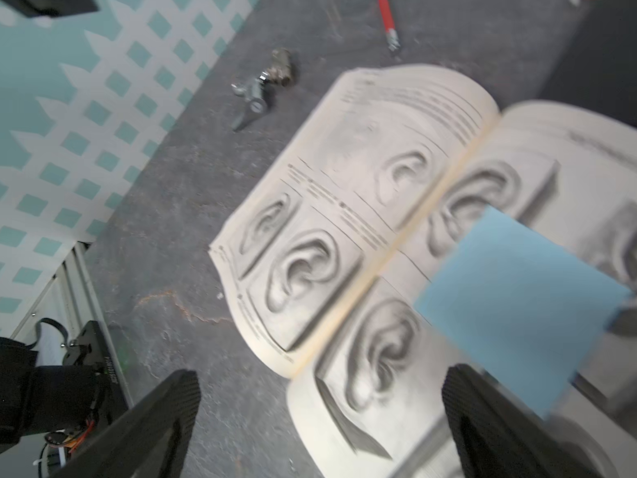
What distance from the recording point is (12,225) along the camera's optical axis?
18.25 inches

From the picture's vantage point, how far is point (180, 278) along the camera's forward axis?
0.355 metres

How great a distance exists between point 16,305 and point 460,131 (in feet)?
2.495

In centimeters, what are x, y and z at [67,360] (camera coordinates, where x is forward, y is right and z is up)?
(38.7, -34.8, -15.6)

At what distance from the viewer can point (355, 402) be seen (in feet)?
0.611

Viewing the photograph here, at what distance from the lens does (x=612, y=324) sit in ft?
0.490

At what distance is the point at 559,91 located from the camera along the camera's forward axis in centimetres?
18.9

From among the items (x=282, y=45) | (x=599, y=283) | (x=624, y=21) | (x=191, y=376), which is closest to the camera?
(x=191, y=376)

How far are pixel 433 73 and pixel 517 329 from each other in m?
0.192

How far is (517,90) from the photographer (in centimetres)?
22.8

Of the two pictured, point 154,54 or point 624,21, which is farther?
point 154,54

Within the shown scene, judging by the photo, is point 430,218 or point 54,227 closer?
point 430,218

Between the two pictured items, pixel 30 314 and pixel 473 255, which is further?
pixel 30 314

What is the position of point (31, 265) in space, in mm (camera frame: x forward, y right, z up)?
(505, -522, -45)

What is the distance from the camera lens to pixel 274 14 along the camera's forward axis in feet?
1.562

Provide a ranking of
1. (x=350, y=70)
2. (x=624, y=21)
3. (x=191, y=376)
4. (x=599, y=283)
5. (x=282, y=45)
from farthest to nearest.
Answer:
(x=282, y=45), (x=350, y=70), (x=624, y=21), (x=599, y=283), (x=191, y=376)

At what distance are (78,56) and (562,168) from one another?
0.633 meters

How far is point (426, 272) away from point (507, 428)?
0.434 ft

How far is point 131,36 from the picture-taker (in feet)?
1.508

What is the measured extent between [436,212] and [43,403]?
408 mm

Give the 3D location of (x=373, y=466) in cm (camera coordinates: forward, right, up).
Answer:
(17.3, 3.4, -13.1)

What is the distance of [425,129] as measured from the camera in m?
0.215

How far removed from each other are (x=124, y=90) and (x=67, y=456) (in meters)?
0.509
